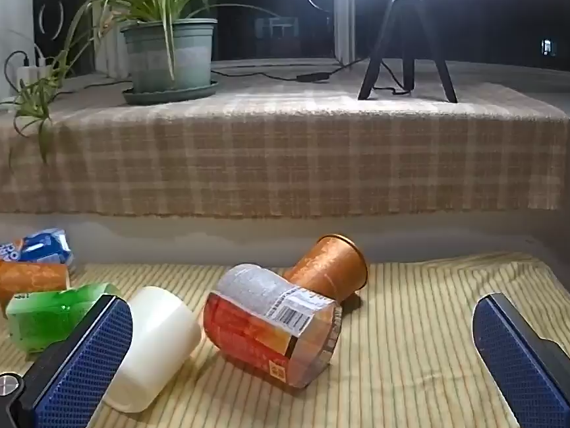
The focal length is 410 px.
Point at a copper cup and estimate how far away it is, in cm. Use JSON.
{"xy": [335, 269], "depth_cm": 39.2}
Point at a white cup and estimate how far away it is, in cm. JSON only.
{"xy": [166, 332], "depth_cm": 29.6}
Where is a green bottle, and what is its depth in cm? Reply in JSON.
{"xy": [41, 319], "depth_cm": 30.5}
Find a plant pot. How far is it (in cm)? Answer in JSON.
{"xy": [144, 39], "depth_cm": 51.4}
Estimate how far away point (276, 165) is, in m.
0.471
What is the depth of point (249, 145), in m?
0.464
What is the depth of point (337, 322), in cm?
33.8
